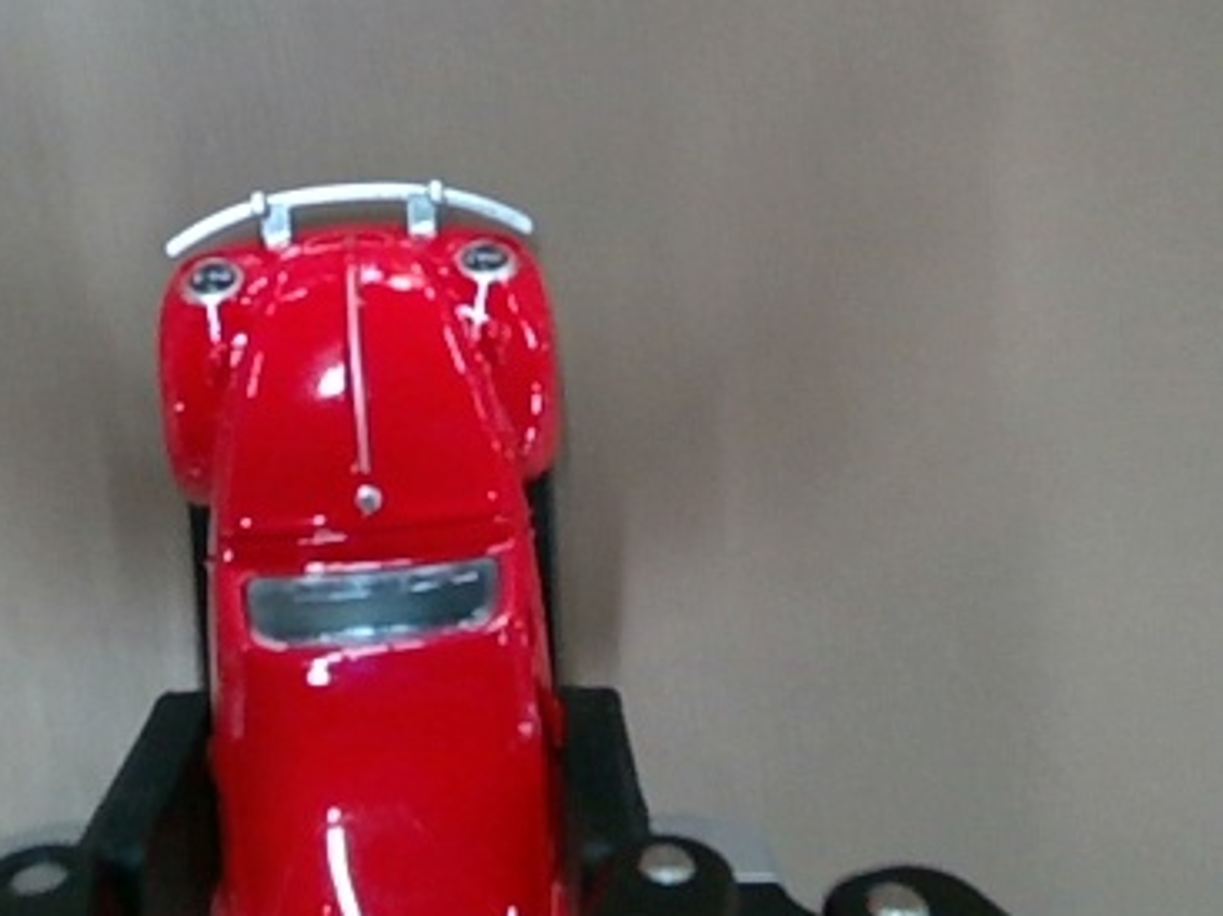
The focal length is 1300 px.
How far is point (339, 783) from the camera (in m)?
0.138
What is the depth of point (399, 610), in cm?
14.0
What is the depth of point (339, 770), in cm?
13.8
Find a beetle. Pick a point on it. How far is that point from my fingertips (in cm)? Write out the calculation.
Where the fingertips would meet: at (390, 761), depth ≈ 16.4 cm
Beetle: at (352, 366), depth ≈ 14.3 cm
Ahead = object depth - fingertip depth = 14.3 - 16.4 = -2.1 cm
Right of the fingertips ≈ -0.3 cm
Down from the fingertips ≈ -5.2 cm
Total distance = sqrt(ahead^2 + right^2 + down^2) = sqrt((-2.1)^2 + (-0.3)^2 + (-5.2)^2) = 5.6 cm
